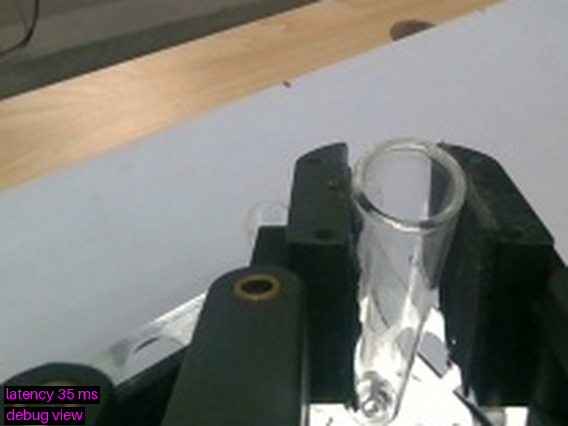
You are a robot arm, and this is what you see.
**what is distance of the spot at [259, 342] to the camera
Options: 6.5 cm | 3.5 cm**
6.5 cm

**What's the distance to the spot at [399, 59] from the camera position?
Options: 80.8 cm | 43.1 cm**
43.1 cm

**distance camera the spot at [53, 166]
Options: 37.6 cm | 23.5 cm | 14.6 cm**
37.6 cm

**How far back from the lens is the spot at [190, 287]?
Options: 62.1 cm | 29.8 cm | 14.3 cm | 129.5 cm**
29.8 cm

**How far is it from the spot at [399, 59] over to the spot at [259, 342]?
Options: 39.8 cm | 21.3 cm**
39.8 cm

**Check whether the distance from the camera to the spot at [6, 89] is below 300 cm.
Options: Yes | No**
Yes

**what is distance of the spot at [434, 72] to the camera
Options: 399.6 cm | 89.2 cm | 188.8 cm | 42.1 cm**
42.1 cm

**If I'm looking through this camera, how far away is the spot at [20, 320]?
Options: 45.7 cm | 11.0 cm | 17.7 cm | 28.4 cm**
28.4 cm

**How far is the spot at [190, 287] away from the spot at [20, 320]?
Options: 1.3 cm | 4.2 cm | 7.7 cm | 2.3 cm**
7.7 cm

